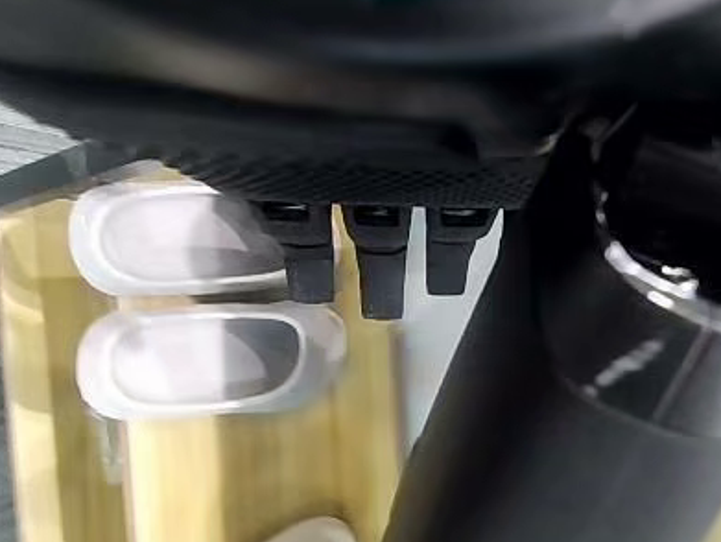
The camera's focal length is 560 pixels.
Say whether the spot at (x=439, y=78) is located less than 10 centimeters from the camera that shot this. yes
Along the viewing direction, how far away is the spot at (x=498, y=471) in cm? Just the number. 5.8
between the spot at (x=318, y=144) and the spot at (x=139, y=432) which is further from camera spot at (x=139, y=432)
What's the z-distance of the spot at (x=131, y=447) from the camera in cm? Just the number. 44.8
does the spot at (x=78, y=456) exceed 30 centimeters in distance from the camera yes
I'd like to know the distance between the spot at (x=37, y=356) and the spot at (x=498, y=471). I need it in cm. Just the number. 63.3
